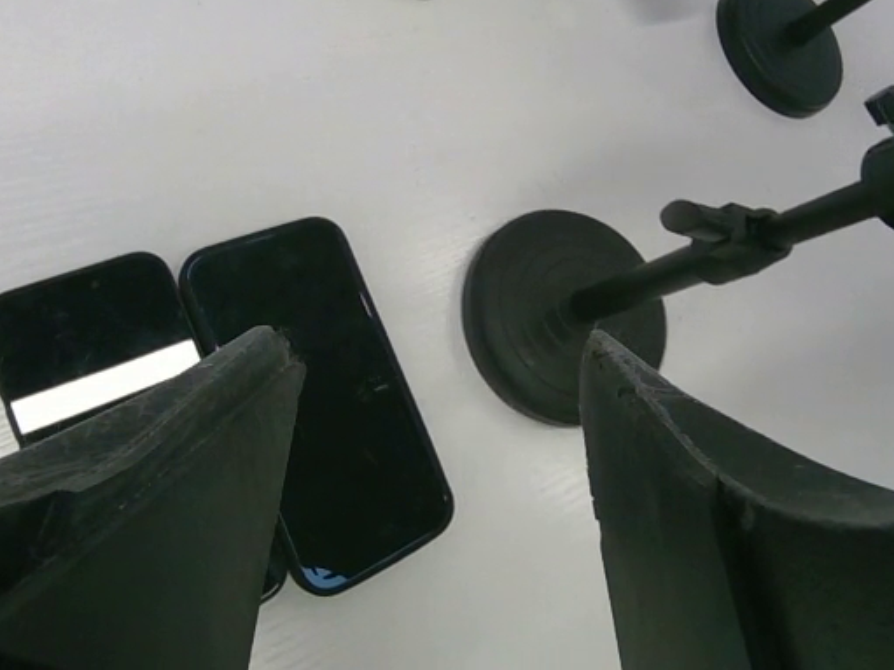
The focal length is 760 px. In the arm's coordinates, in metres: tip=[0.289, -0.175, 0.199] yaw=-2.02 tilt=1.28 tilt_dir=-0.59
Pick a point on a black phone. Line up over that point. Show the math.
Black phone: pixel (84, 333)
Spot straight below the gripper: (246, 446)
Offset right in the image ≈ -0.067 m
Offset up in the image ≈ 0.038 m
Image right, in the arm's axes = (cos(yaw), sin(yaw)) = (cos(-2.02), sin(-2.02)) = (-0.434, -0.901)
Image up, in the arm's axes = (-sin(yaw), cos(yaw)) = (0.901, -0.434)
Move = offset right · image right + offset up · image up = -0.067 · (-0.434, -0.901) + 0.038 · (0.901, -0.434) = (0.063, 0.044) m
Goal = tip + move = (0.289, -0.175) + (0.063, 0.044) = (0.352, -0.131) m
Length of the move = √(0.063² + 0.044²) = 0.077 m
Already lined up (within 0.02 m)? 0.077 ≥ 0.02, so no
